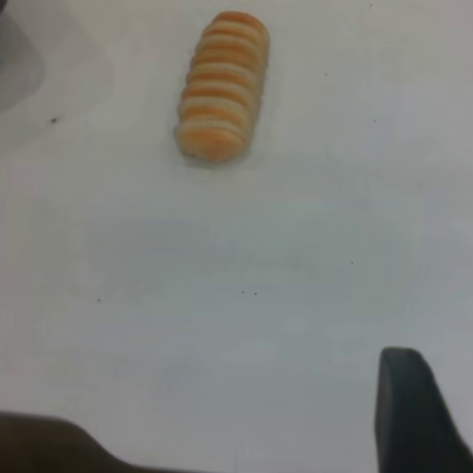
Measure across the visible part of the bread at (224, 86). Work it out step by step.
Physical size ≈ 6.4 cm
Edge pixels: (186, 77), (261, 96)
Size in the image = √((261 − 186)² + (96 − 77)²) = 77 px
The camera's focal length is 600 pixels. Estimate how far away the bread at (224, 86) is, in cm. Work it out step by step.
Distance = focal length × physical size / size in the image = 600 × 6.4 / 77 = 49.9 cm
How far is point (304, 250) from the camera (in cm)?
45.7
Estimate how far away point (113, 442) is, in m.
0.396
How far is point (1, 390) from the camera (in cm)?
41.0
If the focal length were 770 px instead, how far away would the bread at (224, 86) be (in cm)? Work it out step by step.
Distance = focal length × physical size / size in the image = 770 × 6.4 / 77 = 64.0 cm
